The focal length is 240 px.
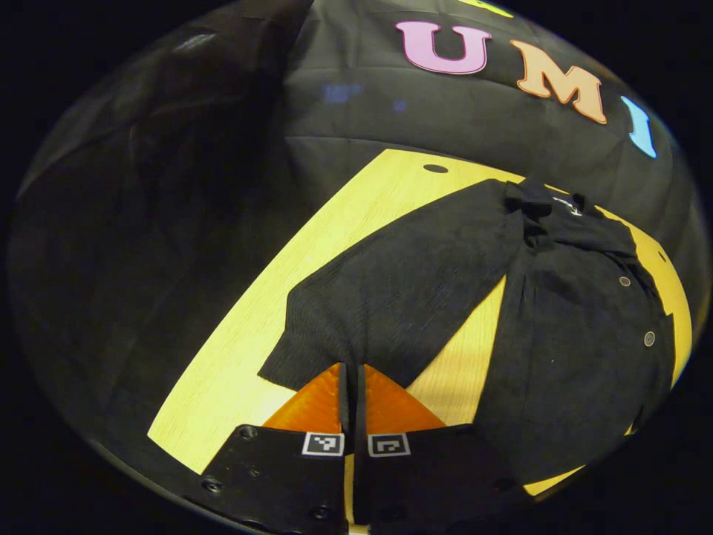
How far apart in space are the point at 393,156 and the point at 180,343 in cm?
64.9

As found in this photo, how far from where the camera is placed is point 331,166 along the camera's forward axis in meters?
0.808

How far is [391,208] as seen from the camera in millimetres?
275

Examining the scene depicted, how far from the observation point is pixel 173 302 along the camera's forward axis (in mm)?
366

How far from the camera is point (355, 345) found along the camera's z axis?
5.51 inches

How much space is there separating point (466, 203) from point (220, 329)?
312mm

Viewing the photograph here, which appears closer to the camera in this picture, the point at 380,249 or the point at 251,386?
the point at 251,386

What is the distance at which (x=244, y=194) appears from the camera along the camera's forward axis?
587 millimetres

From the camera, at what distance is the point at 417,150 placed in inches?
26.39

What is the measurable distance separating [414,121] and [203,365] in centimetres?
82.9

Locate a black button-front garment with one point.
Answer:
(578, 349)

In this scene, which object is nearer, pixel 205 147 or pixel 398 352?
pixel 398 352

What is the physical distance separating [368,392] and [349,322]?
6.2 centimetres

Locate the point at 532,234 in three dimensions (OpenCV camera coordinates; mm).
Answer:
(212, -46, 223)

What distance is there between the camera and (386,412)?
0.266 ft

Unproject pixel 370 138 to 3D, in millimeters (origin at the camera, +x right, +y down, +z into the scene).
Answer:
(47, -503, 696)

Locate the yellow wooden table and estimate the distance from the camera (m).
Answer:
(356,223), 0.247 m

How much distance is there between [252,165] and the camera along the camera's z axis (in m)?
0.592

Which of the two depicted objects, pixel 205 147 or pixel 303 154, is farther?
pixel 303 154
